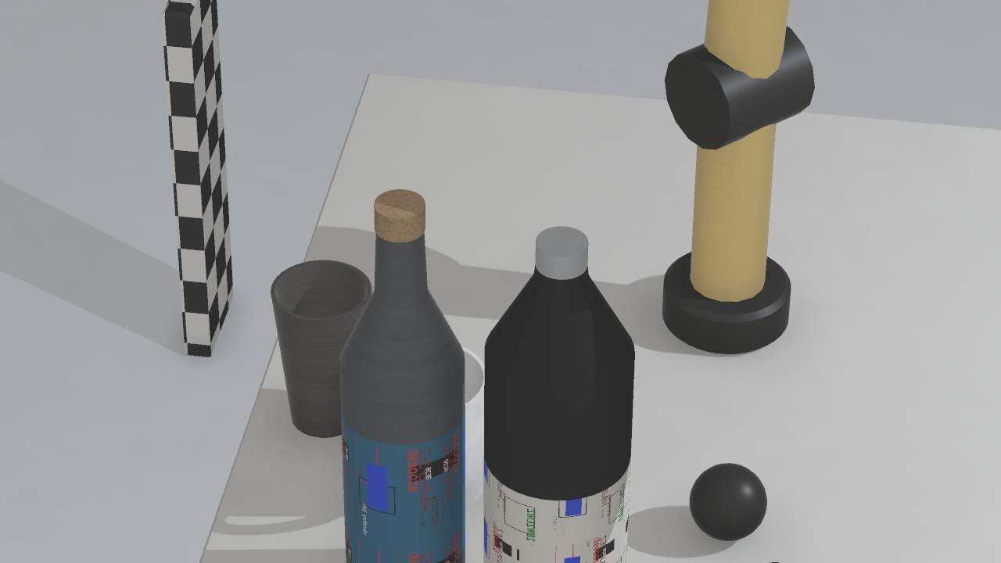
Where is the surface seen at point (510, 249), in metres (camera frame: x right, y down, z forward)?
(0.007, -0.023, 2.294)

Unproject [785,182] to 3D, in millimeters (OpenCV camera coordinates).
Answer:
(216, -75, 2366)

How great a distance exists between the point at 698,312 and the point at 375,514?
0.36 metres

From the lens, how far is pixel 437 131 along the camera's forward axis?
2.42 m

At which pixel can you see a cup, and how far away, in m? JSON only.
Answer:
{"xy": [317, 337], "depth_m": 2.057}

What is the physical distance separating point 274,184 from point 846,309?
5.604 feet

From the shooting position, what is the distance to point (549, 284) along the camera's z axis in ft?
5.82

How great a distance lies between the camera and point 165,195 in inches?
151.11

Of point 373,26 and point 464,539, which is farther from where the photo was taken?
point 373,26

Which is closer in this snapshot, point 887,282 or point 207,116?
point 887,282

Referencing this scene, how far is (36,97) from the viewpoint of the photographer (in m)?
4.01

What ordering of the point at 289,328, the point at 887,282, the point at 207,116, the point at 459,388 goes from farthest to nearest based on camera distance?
the point at 207,116, the point at 887,282, the point at 289,328, the point at 459,388

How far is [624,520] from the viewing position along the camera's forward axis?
1.88 meters

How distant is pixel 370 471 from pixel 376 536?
0.05 m

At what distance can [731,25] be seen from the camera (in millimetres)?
2051

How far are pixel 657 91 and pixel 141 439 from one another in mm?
930

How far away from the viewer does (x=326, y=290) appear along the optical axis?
6.920 feet

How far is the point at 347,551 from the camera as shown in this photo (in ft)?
6.44
